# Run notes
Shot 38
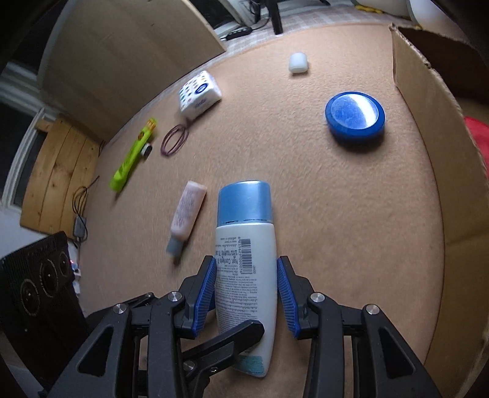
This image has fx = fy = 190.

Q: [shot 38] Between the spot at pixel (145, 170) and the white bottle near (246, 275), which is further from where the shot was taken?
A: The spot at pixel (145, 170)
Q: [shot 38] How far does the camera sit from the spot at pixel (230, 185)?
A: About 5.1 in
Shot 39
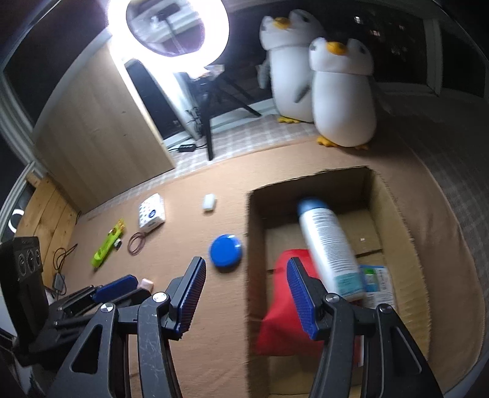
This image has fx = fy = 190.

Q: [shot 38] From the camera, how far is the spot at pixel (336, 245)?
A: About 4.5 in
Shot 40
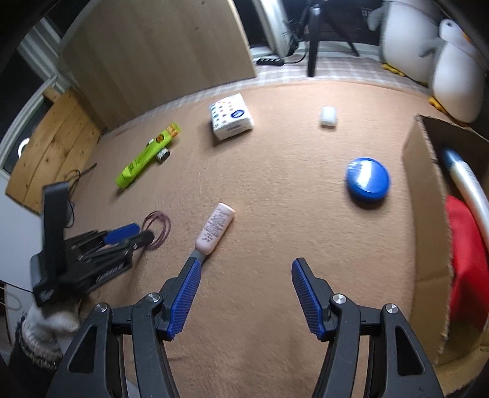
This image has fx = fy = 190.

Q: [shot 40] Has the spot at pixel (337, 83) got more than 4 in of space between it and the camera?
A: Yep
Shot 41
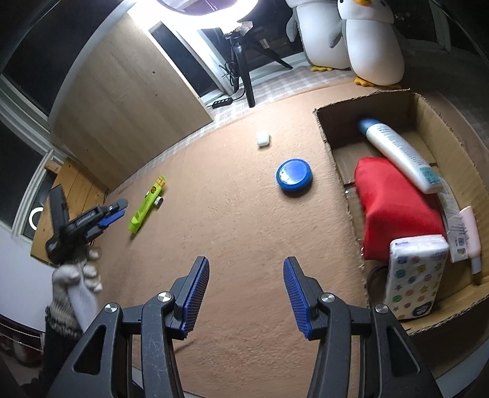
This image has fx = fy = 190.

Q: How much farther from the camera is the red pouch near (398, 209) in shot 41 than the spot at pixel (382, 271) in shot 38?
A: 1.2 in
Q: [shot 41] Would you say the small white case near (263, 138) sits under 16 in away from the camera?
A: Yep
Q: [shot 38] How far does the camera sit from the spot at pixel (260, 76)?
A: About 7.6 in
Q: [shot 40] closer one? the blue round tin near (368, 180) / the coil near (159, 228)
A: The blue round tin
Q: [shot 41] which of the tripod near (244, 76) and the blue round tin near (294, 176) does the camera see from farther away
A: The tripod
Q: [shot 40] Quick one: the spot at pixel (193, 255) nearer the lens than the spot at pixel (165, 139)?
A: Yep
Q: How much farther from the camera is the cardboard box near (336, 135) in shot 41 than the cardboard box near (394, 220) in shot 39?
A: 2.7 in
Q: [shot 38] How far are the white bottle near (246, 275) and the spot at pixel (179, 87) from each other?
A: About 15.1 in
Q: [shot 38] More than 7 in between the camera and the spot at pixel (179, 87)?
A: Yep
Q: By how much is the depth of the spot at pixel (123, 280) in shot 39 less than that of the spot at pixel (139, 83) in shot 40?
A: 7.0 in
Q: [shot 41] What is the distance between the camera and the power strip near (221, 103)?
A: About 18.4 in
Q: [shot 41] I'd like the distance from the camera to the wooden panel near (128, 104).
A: About 15.4 in
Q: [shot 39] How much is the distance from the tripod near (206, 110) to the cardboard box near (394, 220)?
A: About 16.1 in
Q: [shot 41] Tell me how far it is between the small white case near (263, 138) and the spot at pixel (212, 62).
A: About 12.2 in
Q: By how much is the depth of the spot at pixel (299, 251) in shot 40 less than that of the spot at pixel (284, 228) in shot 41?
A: 2.6 in
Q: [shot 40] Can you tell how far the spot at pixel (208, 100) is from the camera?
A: About 13.1 in
